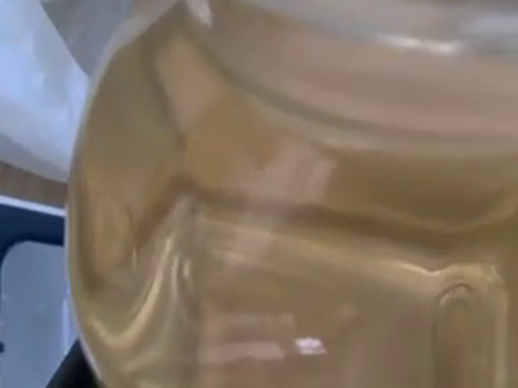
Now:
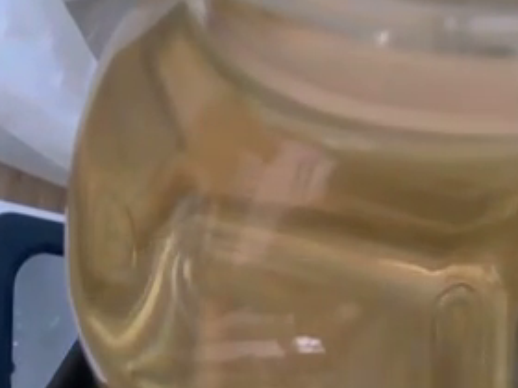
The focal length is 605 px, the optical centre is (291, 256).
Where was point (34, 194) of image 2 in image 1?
[21, 187]
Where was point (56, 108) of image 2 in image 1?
[38, 107]
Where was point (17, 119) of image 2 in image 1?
[2, 117]
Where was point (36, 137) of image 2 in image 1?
[20, 134]
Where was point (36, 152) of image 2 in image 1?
[21, 147]
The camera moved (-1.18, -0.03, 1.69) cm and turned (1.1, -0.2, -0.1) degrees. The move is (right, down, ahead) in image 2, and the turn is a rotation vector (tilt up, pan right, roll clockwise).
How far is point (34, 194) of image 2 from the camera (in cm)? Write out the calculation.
Same point in image 1: (21, 187)
Lens distortion: small
With the camera's turn undone = (21, 187) rotated by (-1.1, 0.2, 0.1) degrees = (24, 198)
Parallax in x = 24 - 34 = -10 px
Pixels from centre = 24 - 291 = -267 px
Depth = (focal length * move right - pixels from centre * move ahead) / parallax = (605 * (-1.18) - (-267) * 1.69) / (-10) = (-713.9 - (-451.23)) / (-10) = -262.67 / (-10) = 26.3 cm
